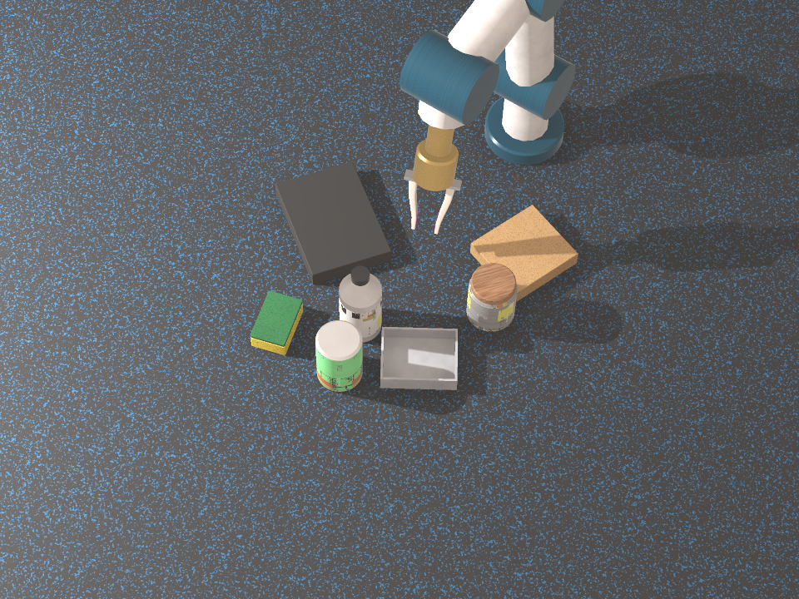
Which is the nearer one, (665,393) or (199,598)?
(199,598)

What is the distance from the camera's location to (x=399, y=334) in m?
3.116

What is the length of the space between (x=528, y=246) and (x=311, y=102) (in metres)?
0.491

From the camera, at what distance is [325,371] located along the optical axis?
119.13 inches

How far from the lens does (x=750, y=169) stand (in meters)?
3.312

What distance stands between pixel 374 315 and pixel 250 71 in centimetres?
59.9

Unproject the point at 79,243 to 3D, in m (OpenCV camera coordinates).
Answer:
(-0.541, -0.095, 3.213)

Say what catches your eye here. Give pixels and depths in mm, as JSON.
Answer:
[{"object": "box", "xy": [333, 222], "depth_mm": 3204}, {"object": "bottle", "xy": [361, 302], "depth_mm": 3023}]

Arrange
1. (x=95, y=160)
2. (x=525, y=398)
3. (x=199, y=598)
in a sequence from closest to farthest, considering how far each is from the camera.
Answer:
(x=199, y=598) → (x=525, y=398) → (x=95, y=160)

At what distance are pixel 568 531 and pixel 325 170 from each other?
30.09 inches

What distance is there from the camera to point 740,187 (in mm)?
3292

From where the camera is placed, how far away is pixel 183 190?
128.80 inches

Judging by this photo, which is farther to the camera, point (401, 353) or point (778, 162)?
point (778, 162)

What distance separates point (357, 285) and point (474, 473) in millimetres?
350

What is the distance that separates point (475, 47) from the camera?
2.868 m

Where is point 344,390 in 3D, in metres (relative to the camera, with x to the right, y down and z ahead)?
(-0.088, 0.147, 3.067)

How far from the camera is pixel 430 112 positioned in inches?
114.59

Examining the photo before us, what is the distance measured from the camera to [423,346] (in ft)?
10.221
